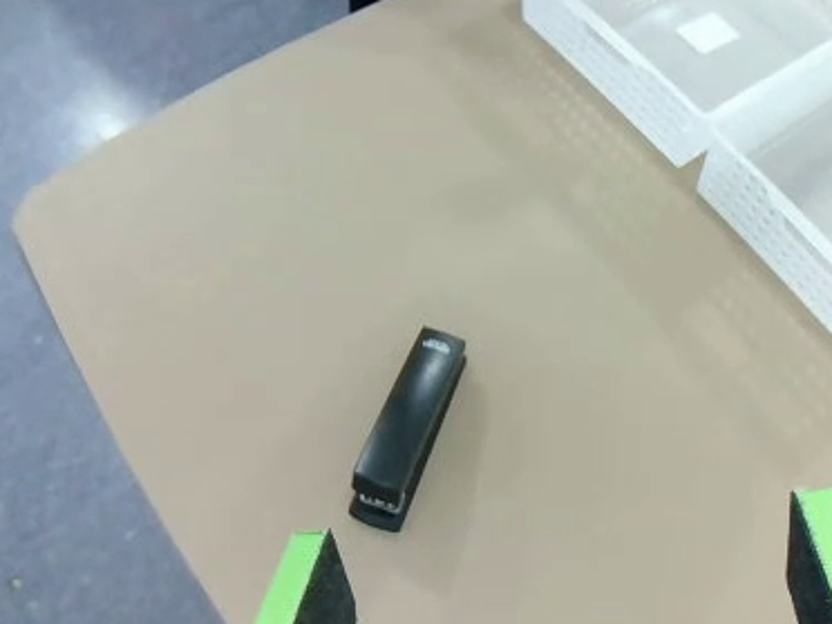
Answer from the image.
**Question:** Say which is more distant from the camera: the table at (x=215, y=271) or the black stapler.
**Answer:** table

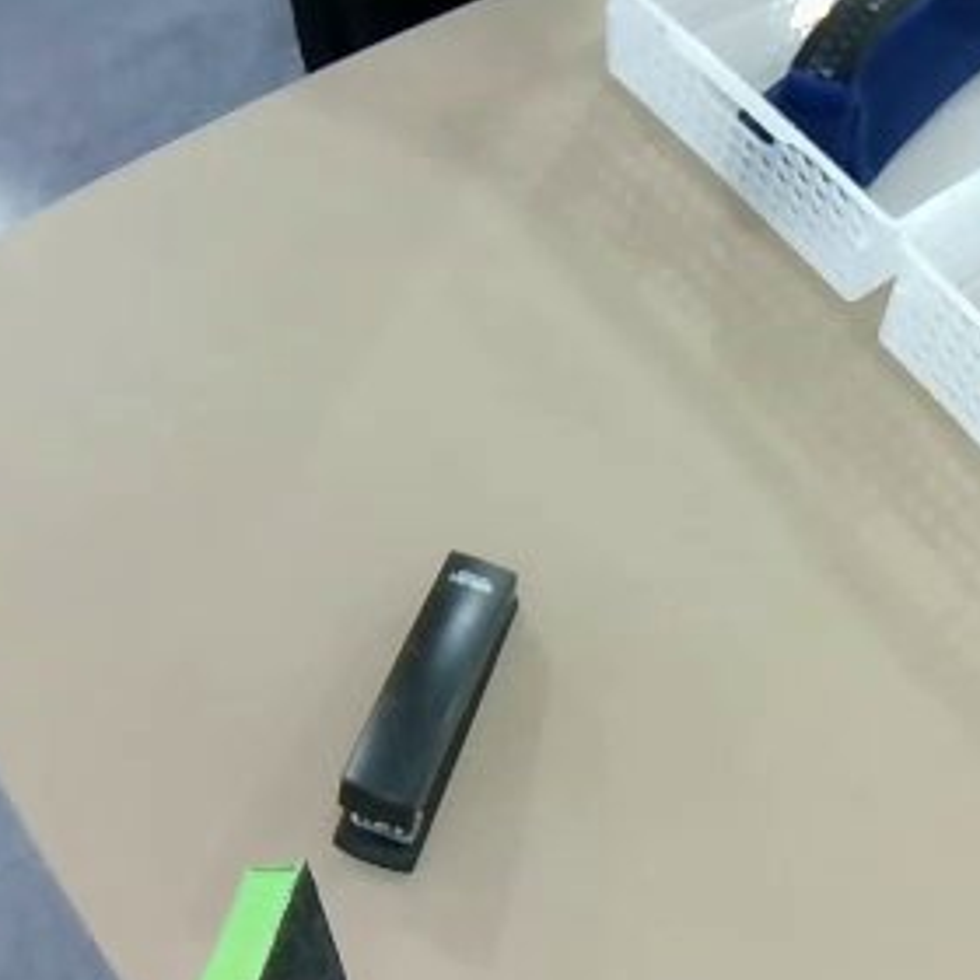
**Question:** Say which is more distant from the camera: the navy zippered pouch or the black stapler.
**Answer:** navy zippered pouch

